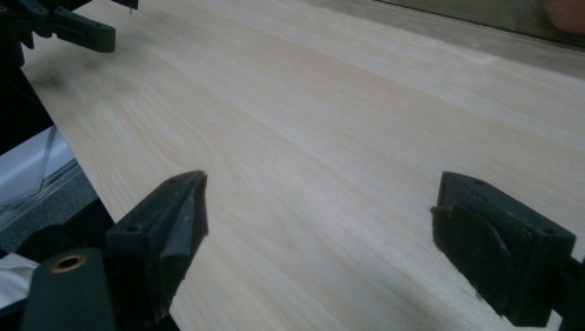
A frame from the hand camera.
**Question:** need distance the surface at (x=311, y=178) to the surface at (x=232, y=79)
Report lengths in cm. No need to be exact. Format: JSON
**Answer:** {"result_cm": 12}

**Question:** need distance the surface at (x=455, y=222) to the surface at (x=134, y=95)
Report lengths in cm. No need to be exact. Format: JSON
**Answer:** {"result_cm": 27}

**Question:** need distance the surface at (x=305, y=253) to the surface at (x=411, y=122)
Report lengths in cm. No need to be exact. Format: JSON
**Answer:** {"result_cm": 10}

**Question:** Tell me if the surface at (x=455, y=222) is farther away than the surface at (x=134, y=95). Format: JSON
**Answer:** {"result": false}

